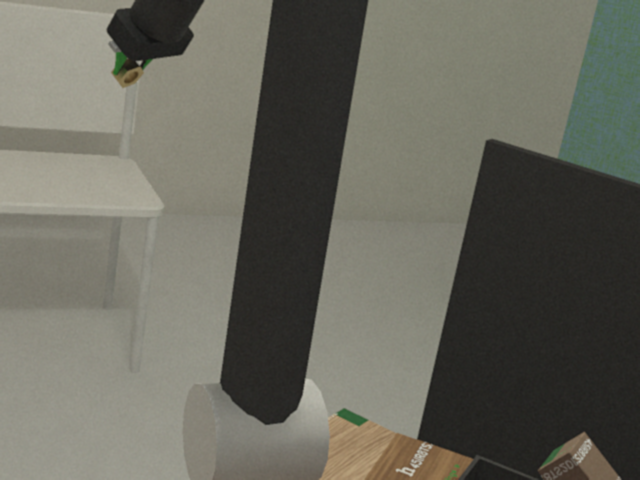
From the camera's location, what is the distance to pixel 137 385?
263.3 centimetres

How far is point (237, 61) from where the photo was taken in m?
3.744

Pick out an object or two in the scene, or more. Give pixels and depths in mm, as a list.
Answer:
- nut (128, 73): 1229 mm

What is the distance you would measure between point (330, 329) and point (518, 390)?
1.763 meters

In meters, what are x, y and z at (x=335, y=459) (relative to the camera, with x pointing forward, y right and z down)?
(1.128, 0.017, 0.239)

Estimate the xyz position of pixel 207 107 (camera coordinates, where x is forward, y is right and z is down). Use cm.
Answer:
(376.8, -41.0, -48.2)

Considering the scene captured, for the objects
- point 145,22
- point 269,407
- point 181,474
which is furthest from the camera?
point 181,474

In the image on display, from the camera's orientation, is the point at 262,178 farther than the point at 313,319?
No

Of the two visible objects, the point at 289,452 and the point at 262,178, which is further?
the point at 289,452

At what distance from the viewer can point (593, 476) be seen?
85.4 cm

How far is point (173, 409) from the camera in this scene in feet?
8.374

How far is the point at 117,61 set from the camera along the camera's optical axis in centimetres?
120.4

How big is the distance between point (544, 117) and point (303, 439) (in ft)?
12.143

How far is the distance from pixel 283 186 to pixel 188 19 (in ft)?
1.595

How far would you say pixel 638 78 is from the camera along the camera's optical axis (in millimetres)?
2769

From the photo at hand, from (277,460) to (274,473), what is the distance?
0.013 metres

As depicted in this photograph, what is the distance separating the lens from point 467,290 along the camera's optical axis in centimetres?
142.0

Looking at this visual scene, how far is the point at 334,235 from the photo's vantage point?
13.003ft
